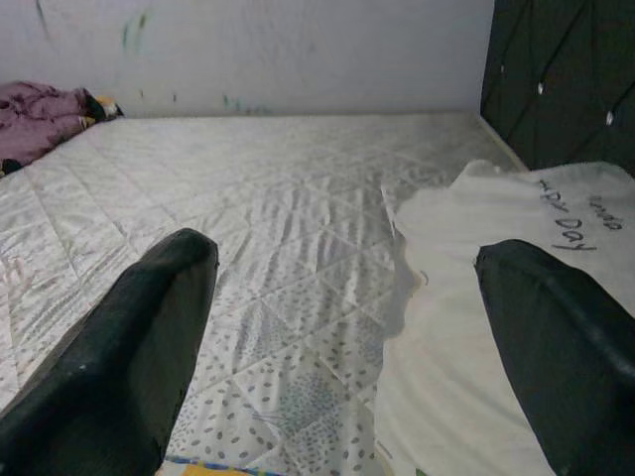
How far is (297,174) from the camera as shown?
3.136 ft

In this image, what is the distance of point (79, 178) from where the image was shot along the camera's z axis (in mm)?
1009

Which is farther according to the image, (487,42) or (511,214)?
(487,42)

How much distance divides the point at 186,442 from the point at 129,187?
69.7 centimetres

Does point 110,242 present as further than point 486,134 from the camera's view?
No

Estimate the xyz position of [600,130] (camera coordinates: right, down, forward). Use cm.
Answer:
(44.1, -16.1, 62.7)

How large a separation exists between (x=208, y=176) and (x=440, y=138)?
624mm

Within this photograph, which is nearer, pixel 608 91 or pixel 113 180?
pixel 608 91

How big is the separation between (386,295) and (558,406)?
516mm

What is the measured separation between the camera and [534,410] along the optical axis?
3.15 inches

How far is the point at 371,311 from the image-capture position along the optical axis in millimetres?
553

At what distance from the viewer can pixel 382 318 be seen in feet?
1.779

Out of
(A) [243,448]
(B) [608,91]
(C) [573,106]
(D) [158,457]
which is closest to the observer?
(D) [158,457]

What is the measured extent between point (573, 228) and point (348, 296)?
0.973 feet

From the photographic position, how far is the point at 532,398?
3.17 inches

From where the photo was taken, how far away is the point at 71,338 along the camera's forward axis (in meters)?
0.060

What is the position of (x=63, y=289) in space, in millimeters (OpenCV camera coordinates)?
(-393, 86, 623)

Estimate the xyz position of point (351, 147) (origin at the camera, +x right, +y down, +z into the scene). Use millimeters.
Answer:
(93, -233, 1085)

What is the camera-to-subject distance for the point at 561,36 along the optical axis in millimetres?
759

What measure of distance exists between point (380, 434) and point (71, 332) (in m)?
0.291

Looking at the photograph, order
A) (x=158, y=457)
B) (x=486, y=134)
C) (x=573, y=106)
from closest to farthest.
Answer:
(x=158, y=457) < (x=573, y=106) < (x=486, y=134)

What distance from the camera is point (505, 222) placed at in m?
0.422

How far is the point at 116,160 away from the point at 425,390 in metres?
1.070
